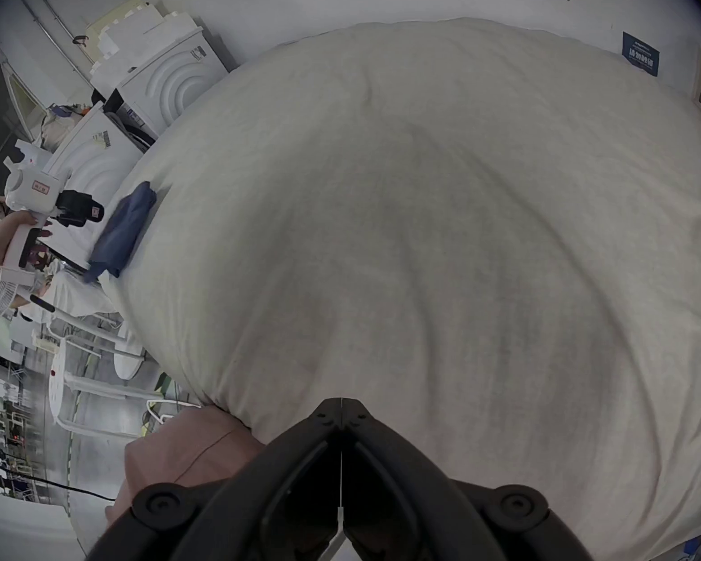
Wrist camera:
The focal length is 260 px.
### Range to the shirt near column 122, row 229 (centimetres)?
I'd say 31.8 centimetres.

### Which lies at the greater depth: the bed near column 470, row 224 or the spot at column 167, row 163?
The spot at column 167, row 163.

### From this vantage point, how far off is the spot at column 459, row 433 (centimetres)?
It's about 12.1 centimetres away.

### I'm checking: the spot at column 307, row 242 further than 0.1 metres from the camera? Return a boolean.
true

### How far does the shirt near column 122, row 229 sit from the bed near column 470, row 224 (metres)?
0.502 metres or so.

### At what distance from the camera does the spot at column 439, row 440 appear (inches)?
About 4.9 inches.

